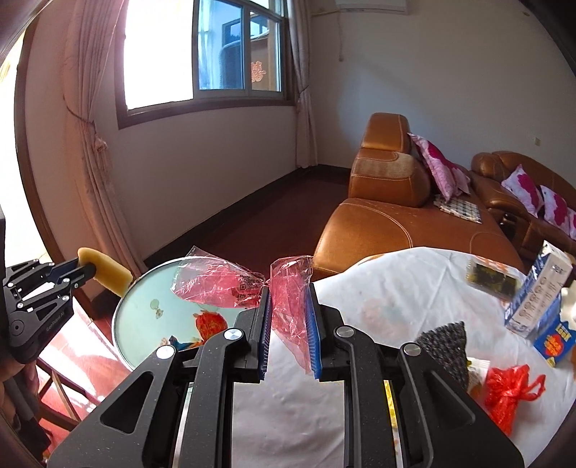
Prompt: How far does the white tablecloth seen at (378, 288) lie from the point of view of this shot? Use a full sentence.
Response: The photo places the white tablecloth seen at (378, 288) at a depth of 262 millimetres.

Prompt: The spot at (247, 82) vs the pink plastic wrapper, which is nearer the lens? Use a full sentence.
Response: Looking at the spot at (247, 82) and the pink plastic wrapper, the camera sits closer to the pink plastic wrapper.

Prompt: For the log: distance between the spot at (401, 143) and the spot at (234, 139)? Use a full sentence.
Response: distance from the spot at (401, 143) to the spot at (234, 139) is roughly 1179 millimetres

